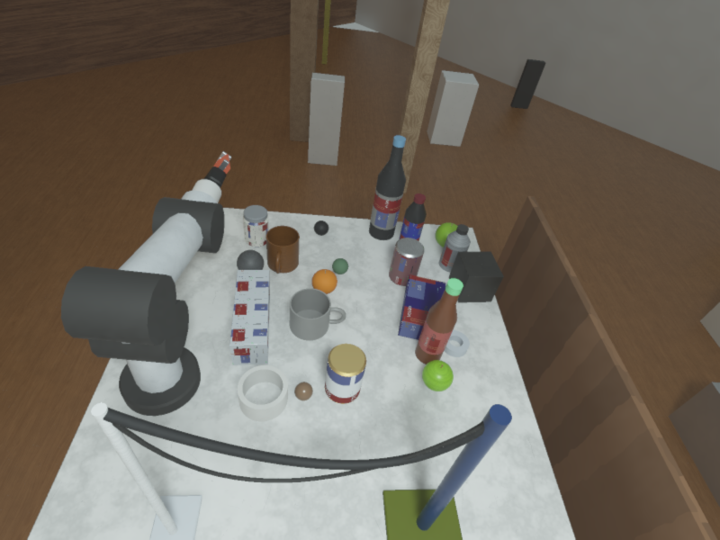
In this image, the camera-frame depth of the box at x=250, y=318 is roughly ninety-one centimetres.
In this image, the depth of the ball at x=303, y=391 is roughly eighty-five centimetres.
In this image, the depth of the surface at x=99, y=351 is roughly seventy centimetres.
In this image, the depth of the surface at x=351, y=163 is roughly two hundred seventy-eight centimetres.
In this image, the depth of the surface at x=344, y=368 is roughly eighty-one centimetres.
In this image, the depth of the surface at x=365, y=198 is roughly two hundred fifty-two centimetres.
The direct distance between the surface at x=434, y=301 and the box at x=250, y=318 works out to forty-two centimetres.
